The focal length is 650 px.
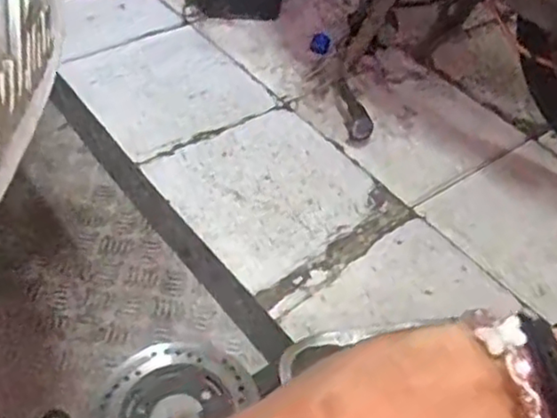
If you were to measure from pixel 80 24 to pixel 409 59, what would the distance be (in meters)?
0.623

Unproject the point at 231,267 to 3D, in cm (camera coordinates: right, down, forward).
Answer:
(-6.1, 7.6, 84.7)

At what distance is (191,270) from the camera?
2.728ft

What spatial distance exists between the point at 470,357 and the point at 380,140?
87.6 centimetres

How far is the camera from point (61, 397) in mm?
708

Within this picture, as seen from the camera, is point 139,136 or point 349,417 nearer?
point 349,417

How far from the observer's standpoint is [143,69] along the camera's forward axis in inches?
44.95

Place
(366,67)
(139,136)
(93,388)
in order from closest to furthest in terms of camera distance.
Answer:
(93,388), (139,136), (366,67)

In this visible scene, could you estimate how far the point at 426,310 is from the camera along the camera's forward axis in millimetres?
826

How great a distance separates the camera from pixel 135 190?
0.926 m

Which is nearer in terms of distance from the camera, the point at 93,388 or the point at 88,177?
the point at 93,388

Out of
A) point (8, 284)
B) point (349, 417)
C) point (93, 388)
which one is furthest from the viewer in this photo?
point (8, 284)

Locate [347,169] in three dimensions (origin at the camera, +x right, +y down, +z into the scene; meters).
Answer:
(0.107, -0.061, 1.002)

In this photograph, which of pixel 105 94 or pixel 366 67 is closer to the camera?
pixel 105 94

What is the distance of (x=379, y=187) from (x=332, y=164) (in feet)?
0.265

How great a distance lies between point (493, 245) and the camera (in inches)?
35.58

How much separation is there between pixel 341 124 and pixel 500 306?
40.0 cm

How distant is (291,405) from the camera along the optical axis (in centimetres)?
18.9

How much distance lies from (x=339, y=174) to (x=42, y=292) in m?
0.453

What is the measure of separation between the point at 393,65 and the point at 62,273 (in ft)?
2.339

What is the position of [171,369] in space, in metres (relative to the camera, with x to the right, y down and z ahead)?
(-0.119, 0.179, 0.728)

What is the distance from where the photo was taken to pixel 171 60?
1.165 meters

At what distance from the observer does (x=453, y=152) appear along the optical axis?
1.050 meters
